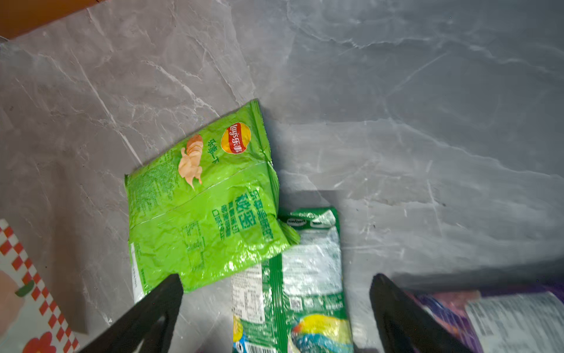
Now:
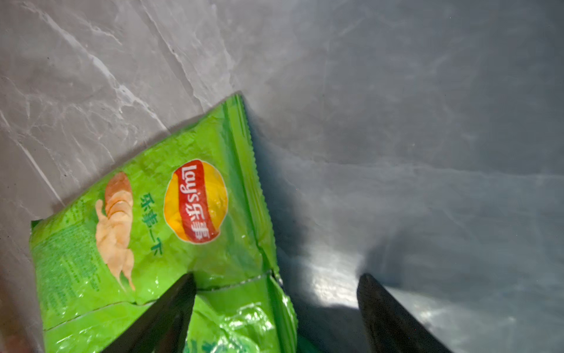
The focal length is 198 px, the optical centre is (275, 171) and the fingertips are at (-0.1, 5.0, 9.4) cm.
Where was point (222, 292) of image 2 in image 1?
[247, 169]
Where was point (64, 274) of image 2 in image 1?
[153, 191]
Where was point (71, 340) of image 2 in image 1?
[150, 231]
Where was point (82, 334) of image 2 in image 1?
[158, 227]
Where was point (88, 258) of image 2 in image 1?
[169, 181]
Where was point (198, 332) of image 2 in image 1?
[233, 196]
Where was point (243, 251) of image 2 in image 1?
[256, 154]
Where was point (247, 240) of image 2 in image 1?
[258, 150]
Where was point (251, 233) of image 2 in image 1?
[260, 147]
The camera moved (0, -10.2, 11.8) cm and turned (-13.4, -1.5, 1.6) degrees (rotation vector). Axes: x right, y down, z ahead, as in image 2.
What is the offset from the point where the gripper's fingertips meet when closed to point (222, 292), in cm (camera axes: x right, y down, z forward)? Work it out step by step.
Match in image 1: (247, 169)
Lens distortion: small
Corrected for the turn = (247, 169) rotated by (13.4, 1.5, -1.6) degrees = (251, 123)
Parallax in y = 123 - 292 = -169 px
Pixels from centre = 123 - 171 = -48 px
Depth = (focal length * move down - pixels from centre * move ahead) / parallax = (198 * (-10.2) - (-48) * 11.8) / (-169) = (-2019.6 - (-566.4)) / (-169) = -1453.2 / (-169) = 8.6 cm
Right of the camera ~ -2.3 cm
Down from the camera ~ 4.9 cm
From the fingertips = (right, down, depth) - fingertips = (-2.3, 4.9, 8.6) - (-0.1, 5.0, 9.4) = (-2.2, -0.1, -0.8) cm
Between the fingers? maybe
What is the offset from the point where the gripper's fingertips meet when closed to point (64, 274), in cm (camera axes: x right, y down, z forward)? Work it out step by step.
Match in image 1: (153, 191)
Lens distortion: small
Corrected for the turn = (153, 191) rotated by (13.4, 1.5, -1.6) degrees = (160, 148)
Parallax in y = 148 - 274 = -126 px
Pixels from centre = 148 - 171 = -23 px
Depth = (focal length * move down - pixels from centre * move ahead) / parallax = (198 * (-10.2) - (-23) * 11.8) / (-126) = (-2019.6 - (-271.4)) / (-126) = -1748.2 / (-126) = 13.9 cm
Right of the camera ~ -14.8 cm
Down from the camera ~ 6.8 cm
From the fingertips = (right, down, depth) - fingertips = (-14.8, 6.8, 13.9) - (-0.1, 5.0, 9.4) = (-14.7, 1.8, 4.5) cm
Between the fingers? no
